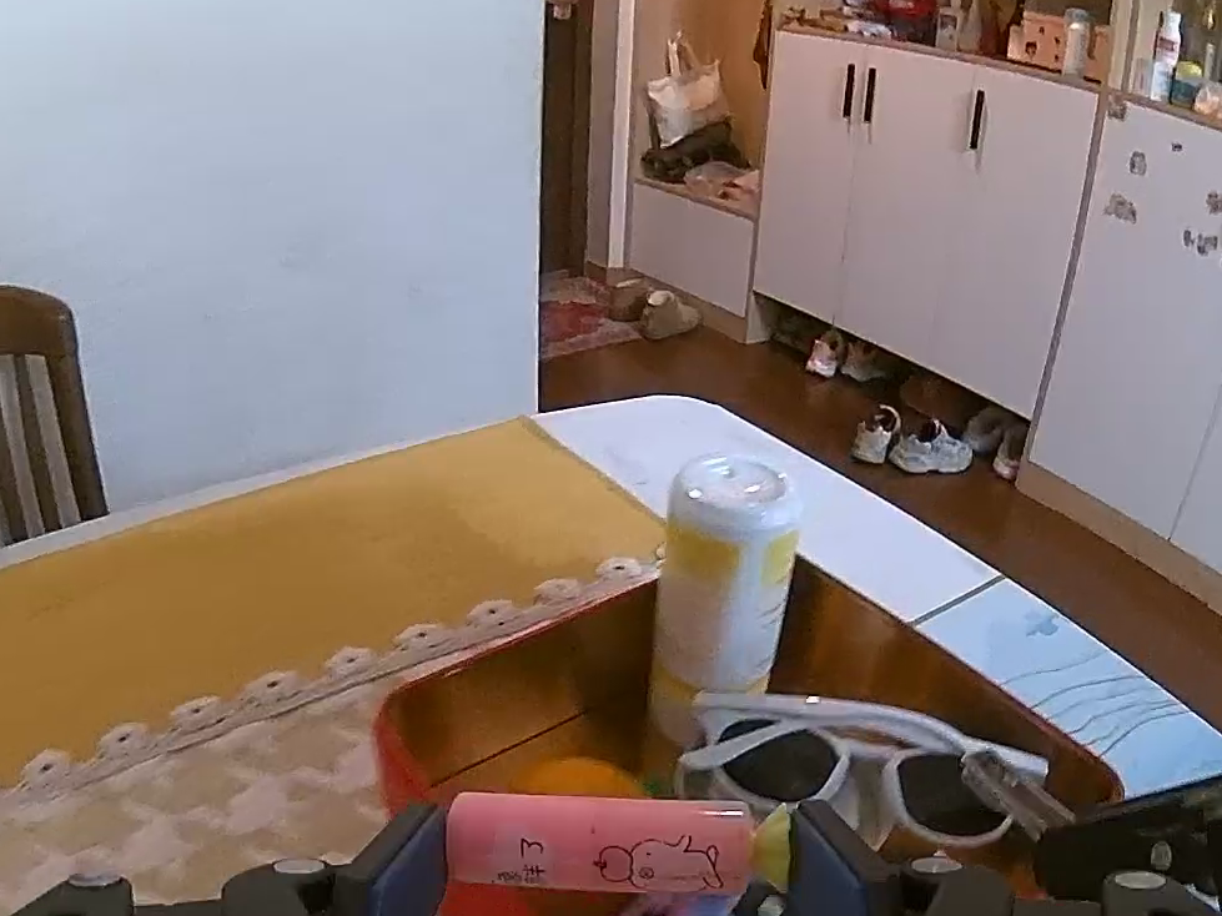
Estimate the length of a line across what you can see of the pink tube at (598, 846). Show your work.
Actual size ≈ 1.5 cm
Edge pixels: (597, 890), (600, 798)
Size in pixels = √((600 - 597)² + (890 - 798)²) = 92 px
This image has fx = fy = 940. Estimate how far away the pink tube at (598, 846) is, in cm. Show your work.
Depth = focal length · actual size / size in pixels = 940 · 1.5 / 92 = 15.3 cm
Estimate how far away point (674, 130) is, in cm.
279.6
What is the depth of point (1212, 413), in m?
1.609
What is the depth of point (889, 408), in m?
2.198
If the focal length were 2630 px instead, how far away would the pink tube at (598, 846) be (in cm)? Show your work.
Depth = focal length · actual size / size in pixels = 2630 · 1.5 / 92 = 42.9 cm
